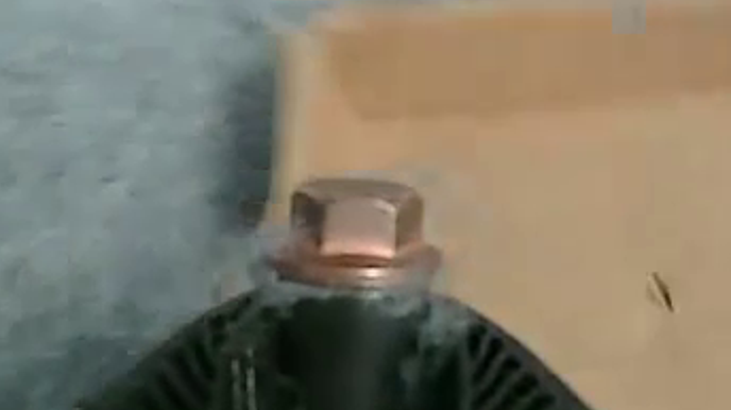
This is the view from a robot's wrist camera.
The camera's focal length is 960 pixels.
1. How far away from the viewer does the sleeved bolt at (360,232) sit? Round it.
0.11 m
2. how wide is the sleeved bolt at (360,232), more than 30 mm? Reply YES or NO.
NO
